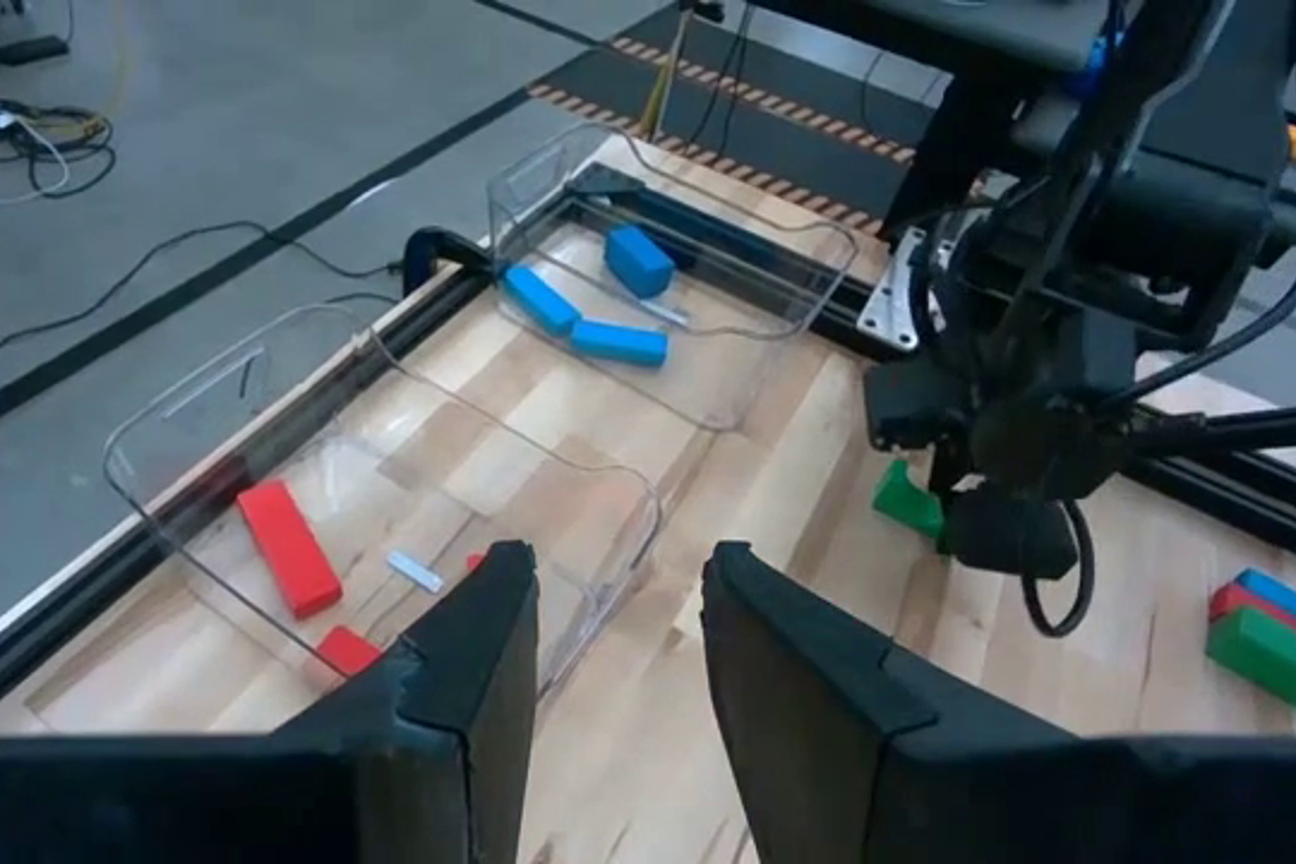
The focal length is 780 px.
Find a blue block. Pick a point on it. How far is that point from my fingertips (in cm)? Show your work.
Where the fingertips would meet: at (623, 575), depth: about 11.0 cm
Blue block: at (637, 262), depth: about 66.0 cm
Ahead = object depth - fingertip depth = 66.0 - 11.0 = 55.0 cm
Right of the fingertips: about 6.3 cm
Down from the fingertips: about -16.9 cm
Total distance = sqrt(ahead^2 + right^2 + down^2) = sqrt(55.0^2 + 6.3^2 + (-16.9)^2) = 57.9 cm
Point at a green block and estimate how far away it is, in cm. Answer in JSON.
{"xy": [1256, 646], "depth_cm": 48.1}
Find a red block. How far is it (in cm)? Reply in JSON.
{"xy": [274, 519], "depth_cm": 46.9}
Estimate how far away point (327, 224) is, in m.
2.10
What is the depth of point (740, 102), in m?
2.74
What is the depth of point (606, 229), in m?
0.72
